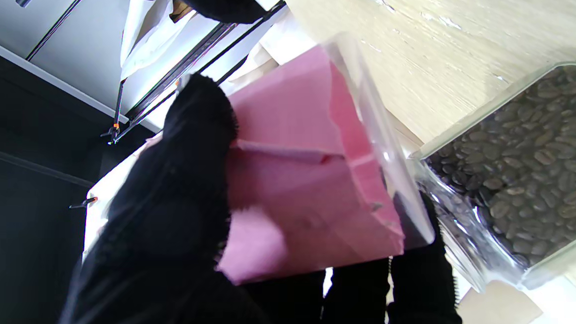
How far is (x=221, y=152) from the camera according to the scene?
0.069 meters

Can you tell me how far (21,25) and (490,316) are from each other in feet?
11.323

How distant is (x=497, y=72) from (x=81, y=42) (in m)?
3.241

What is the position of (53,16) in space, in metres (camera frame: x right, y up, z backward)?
(-1.986, 1.236, -2.268)

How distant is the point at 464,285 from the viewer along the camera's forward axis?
0.449 m

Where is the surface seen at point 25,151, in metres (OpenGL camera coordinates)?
(-2.190, 0.087, -2.212)

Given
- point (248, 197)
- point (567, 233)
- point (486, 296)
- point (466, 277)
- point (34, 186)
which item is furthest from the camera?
point (34, 186)

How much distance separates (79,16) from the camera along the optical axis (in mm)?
2329

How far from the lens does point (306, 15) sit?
2.554ft

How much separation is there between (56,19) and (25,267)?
202.0 cm

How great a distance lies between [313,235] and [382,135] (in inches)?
1.56

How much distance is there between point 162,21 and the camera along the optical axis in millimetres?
2183

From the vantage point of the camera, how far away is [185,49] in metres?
2.694

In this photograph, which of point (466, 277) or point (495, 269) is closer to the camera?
point (495, 269)

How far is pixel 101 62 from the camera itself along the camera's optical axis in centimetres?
268.7

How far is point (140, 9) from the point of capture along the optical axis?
7.037ft

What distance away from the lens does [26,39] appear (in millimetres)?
2351

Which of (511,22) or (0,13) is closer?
(511,22)

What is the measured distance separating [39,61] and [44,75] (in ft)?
0.513

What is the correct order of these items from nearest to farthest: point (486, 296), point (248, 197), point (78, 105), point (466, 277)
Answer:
point (248, 197)
point (466, 277)
point (486, 296)
point (78, 105)

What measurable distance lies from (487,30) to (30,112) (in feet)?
10.875

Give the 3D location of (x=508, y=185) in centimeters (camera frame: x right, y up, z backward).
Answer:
(12.6, -1.4, -15.7)
